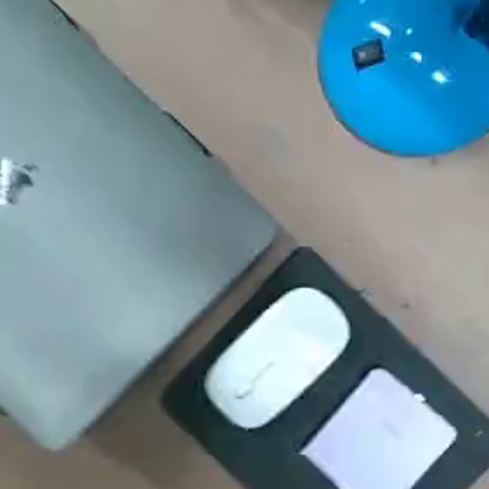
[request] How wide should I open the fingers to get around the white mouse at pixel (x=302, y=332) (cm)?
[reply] 5.9
